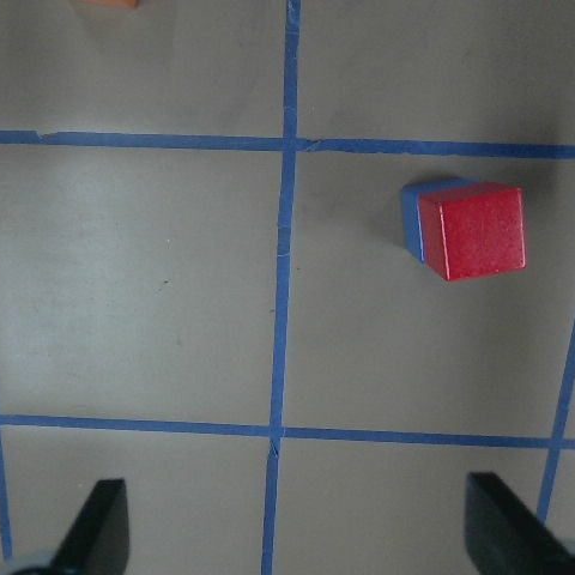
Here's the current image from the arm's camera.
Forward distance along the approach axis, fingertips to the red block at (471, 222)? Roughly is fine.
18 cm.
pointing at the red block at (471, 222): required horizontal and vertical move
Roughly is fine.
12 cm right, then 8 cm up.
